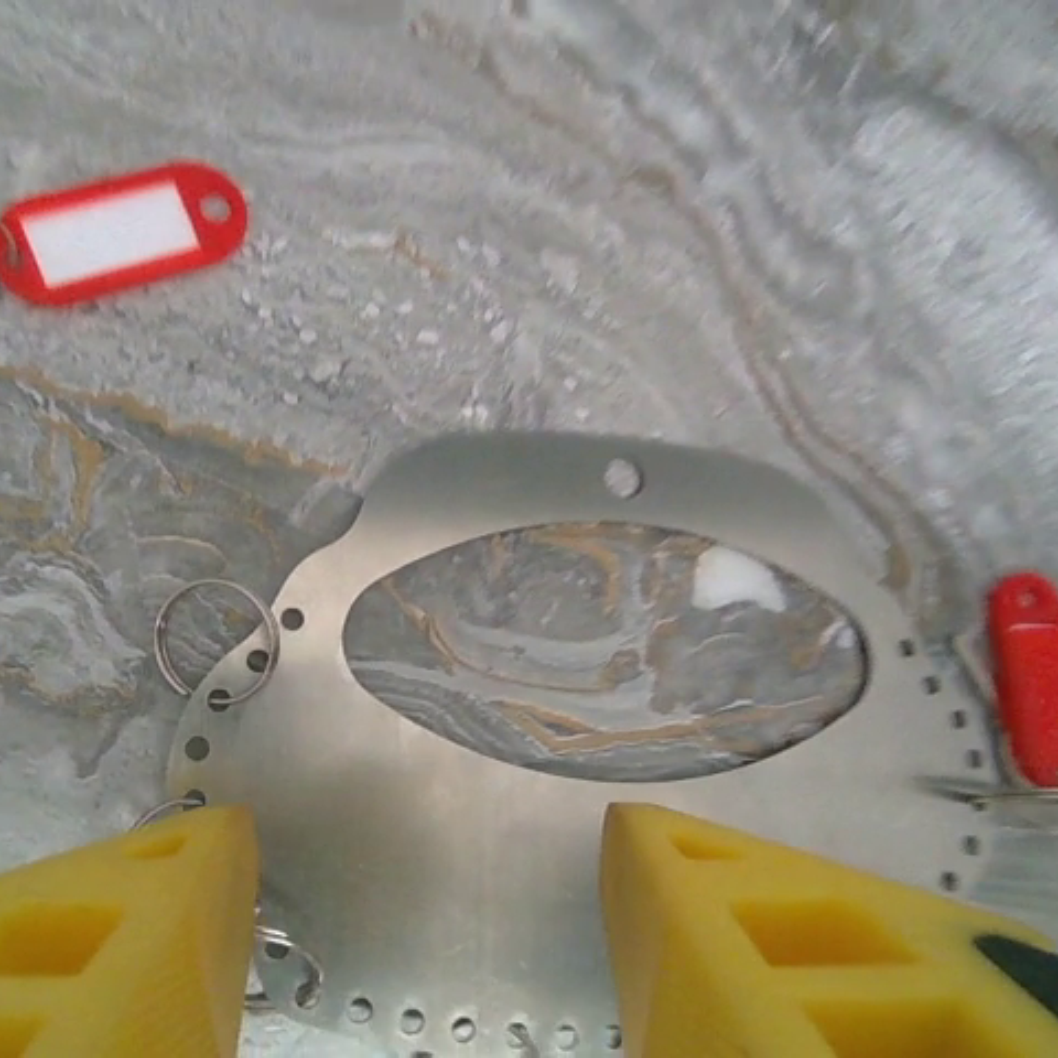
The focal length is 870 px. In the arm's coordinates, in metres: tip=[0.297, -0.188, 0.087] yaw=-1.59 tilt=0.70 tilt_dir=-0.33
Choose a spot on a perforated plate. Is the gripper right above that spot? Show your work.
Perforated plate: pixel (430, 865)
Going straight down, the gripper lands at: (332, 797)
Error right in the image ≈ 0.019 m
Error up in the image ≈ -0.013 m
Image right, in the arm's axes = (cos(yaw), sin(yaw)) = (cos(-1.59), sin(-1.59)) = (-0.019, -1.000)
Image up, in the arm's axes = (-sin(yaw), cos(yaw)) = (1.000, -0.019)
Move = error right × image right + error up × image up = 0.019 × (-0.019, -1.000) + (-0.013) × (1.000, -0.019) = (-0.013, -0.019) m
Goal = tip + move = (0.297, -0.188) + (-0.013, -0.019) = (0.284, -0.207) m
Distance to move = √((-0.013)² + (-0.019)²) = 0.023 m
Lined up (within 0.02 m)? 0.023 ≥ 0.02, so no
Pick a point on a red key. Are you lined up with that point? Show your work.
Red key: pixel (1043, 695)
Going straight down, the gripper lands at: (332, 797)
Error right in the image ≈ 0.158 m
Error up in the image ≈ 0.019 m
Image right, in the arm's axes = (cos(yaw), sin(yaw)) = (cos(-1.59), sin(-1.59)) = (-0.019, -1.000)
Image up, in the arm's axes = (-sin(yaw), cos(yaw)) = (1.000, -0.019)
Move = error right × image right + error up × image up = 0.158 × (-0.019, -1.000) + 0.019 × (1.000, -0.019) = (0.016, -0.158) m
Goal = tip + move = (0.297, -0.188) + (0.016, -0.158) = (0.313, -0.346) m
Distance to move = √(0.016² + (-0.158)²) = 0.159 m
Lined up (within 0.02 m)? 0.159 ≥ 0.02, so no
